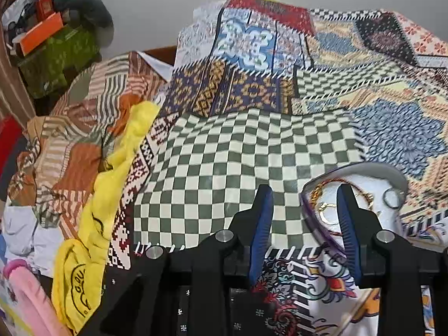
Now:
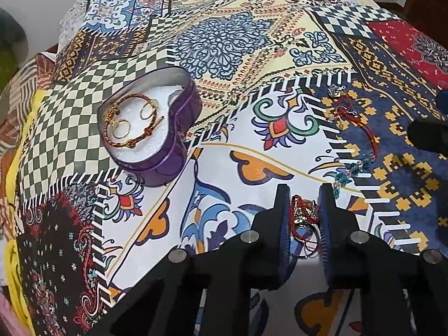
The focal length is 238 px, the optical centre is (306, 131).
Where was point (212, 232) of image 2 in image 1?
hidden
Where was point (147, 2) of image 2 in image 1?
[287, 47]
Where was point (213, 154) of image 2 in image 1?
hidden
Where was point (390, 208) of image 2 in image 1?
out of view
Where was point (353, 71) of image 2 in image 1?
out of view
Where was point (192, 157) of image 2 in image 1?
hidden
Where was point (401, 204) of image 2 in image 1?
out of view
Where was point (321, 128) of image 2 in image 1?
out of view
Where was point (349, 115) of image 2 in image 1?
out of view
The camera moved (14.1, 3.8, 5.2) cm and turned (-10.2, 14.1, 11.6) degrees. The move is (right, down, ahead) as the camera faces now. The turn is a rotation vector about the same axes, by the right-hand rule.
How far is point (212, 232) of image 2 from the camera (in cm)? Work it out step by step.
In image 1: hidden, so can't triangulate
Depth by eye ≈ 11.2 cm
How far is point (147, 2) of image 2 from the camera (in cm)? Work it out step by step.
In image 1: (287, 47)
Lens distortion: too large to triangulate
Depth by eye ≈ 35.5 cm
